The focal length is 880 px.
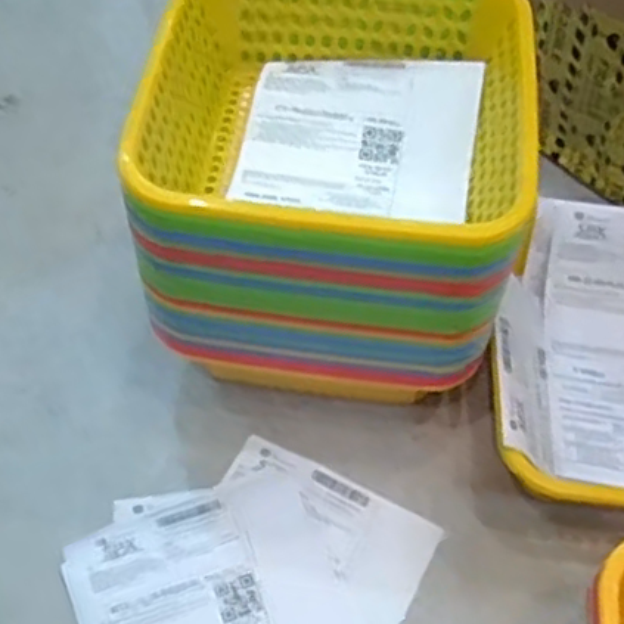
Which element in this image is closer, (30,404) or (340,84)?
(340,84)

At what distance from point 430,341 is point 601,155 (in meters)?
0.309

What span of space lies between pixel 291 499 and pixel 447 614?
0.124 metres

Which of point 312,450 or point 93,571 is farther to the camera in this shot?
point 312,450

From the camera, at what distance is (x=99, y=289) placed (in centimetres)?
69.1

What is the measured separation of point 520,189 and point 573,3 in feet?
0.858

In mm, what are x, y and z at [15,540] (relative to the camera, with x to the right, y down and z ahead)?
(-195, 150, 583)

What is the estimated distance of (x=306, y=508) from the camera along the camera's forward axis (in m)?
0.595

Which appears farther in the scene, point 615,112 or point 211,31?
point 615,112

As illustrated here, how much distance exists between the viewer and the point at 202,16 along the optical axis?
0.570 metres

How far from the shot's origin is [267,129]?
0.577 meters

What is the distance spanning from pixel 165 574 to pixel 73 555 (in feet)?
0.199

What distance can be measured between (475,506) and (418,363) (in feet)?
0.423

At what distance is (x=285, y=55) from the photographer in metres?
0.608

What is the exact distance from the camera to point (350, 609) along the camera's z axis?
0.557 metres

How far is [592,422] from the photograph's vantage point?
0.602m

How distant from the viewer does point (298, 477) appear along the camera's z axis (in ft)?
2.001

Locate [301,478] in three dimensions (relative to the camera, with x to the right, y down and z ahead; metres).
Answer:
(-0.007, 0.115, 0.609)

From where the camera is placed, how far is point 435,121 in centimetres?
56.8

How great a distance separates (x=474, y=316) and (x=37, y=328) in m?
0.350

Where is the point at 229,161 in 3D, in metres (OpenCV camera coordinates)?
(-0.054, -0.099, 0.574)
